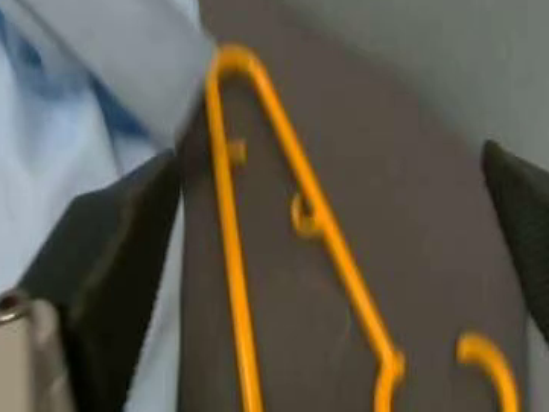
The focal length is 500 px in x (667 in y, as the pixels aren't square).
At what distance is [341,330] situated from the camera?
1.145ft

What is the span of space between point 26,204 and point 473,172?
40.9 centimetres

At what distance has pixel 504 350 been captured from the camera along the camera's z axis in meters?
0.405

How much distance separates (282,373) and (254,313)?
34 millimetres

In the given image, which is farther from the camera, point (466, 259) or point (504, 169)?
point (466, 259)

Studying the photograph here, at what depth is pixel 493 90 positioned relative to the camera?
0.462 m

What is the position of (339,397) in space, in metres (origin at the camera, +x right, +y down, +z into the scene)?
(0.044, 0.095, 0.329)

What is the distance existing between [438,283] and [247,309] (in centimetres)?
18.1

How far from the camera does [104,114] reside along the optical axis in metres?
0.268

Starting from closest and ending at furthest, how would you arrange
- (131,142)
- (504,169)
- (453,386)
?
(504,169), (131,142), (453,386)

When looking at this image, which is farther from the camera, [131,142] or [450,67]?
[450,67]

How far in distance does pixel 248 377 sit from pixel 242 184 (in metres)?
0.111

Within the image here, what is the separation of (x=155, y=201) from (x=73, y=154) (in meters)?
0.159

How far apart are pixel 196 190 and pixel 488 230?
287mm

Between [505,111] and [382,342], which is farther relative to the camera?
[505,111]

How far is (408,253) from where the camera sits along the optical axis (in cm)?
40.7

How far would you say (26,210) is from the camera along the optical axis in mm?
241

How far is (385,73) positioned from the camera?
1.612 feet

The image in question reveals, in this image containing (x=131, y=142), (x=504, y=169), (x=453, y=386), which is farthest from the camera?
(x=453, y=386)

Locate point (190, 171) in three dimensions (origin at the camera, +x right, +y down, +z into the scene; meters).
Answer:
(-0.057, -0.018, 0.338)

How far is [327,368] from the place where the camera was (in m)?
0.334

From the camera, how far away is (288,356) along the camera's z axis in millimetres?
327

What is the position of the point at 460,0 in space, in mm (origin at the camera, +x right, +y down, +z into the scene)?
(166, -138, 428)
